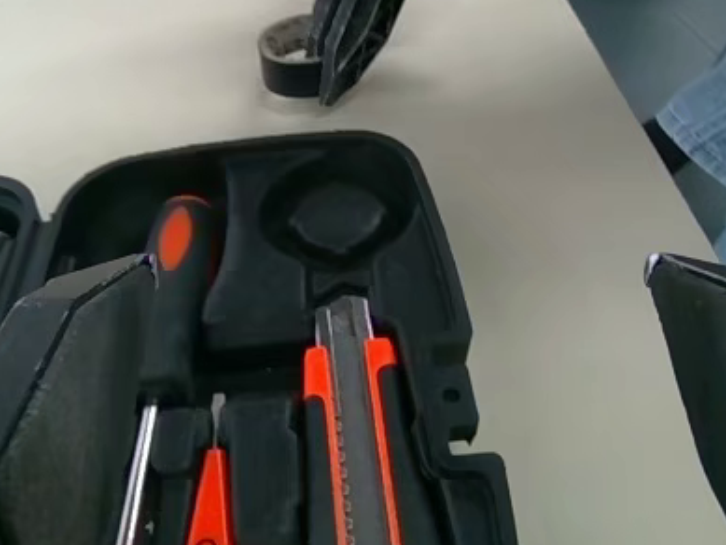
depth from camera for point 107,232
roughly 28.1 centimetres
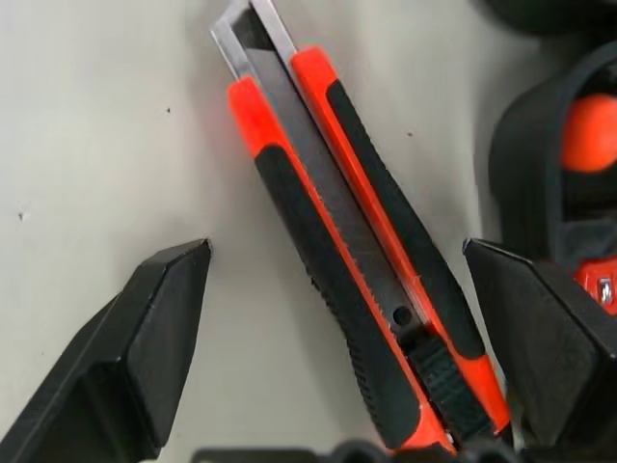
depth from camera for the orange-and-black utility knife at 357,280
roughly 9.4 centimetres
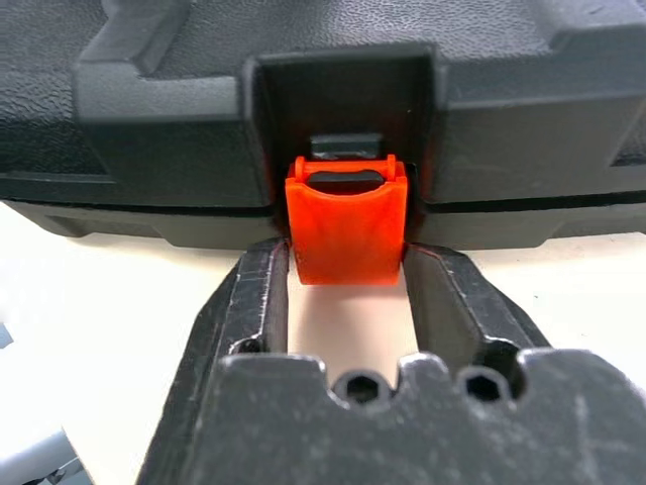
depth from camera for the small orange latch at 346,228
roughly 9.0 centimetres
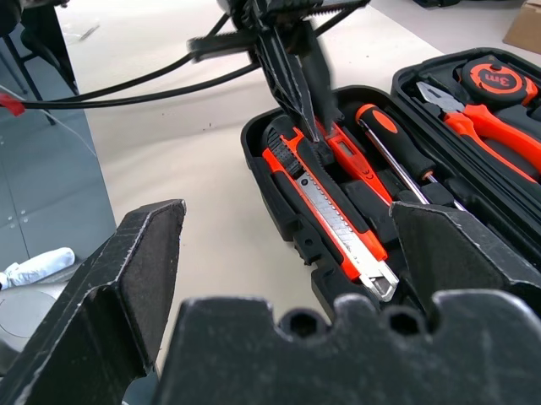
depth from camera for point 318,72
roughly 19.7 centimetres
